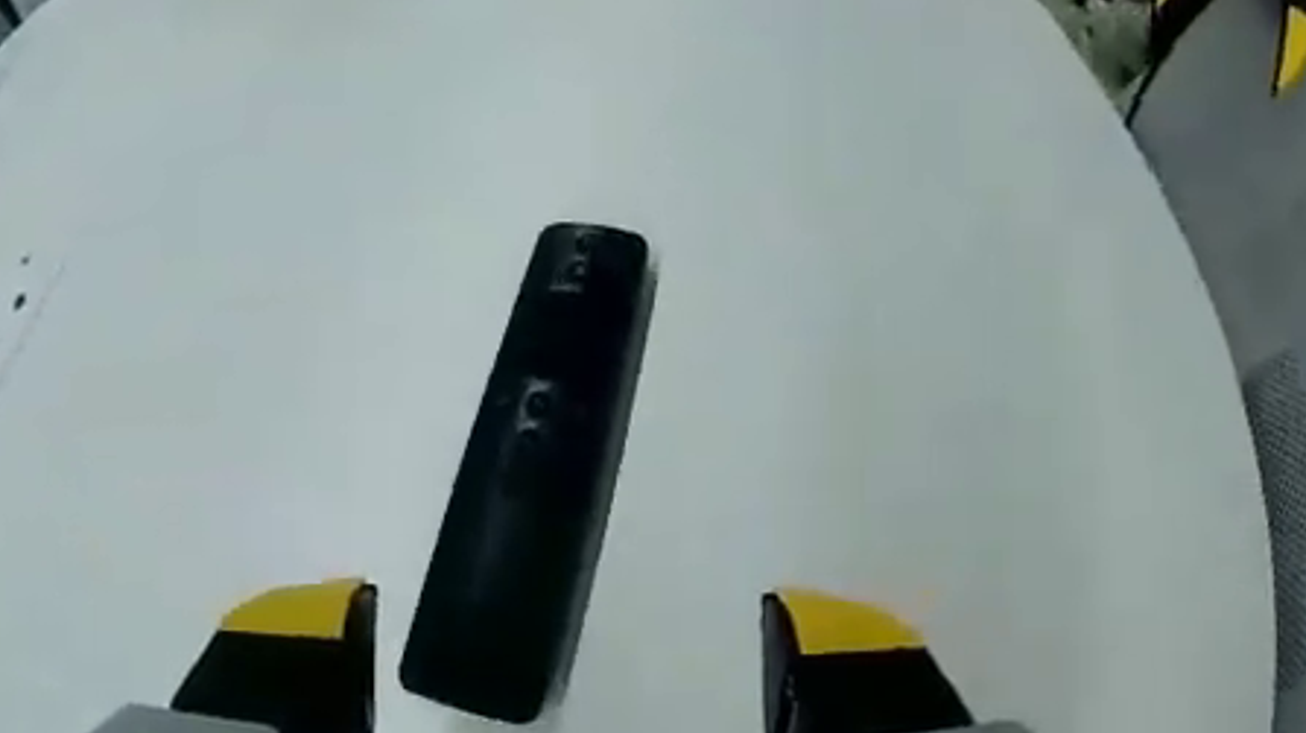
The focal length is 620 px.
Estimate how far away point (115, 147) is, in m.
0.290
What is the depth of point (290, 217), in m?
0.236
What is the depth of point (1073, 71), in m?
0.273
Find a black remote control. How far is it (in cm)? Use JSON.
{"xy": [521, 532], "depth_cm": 14.7}
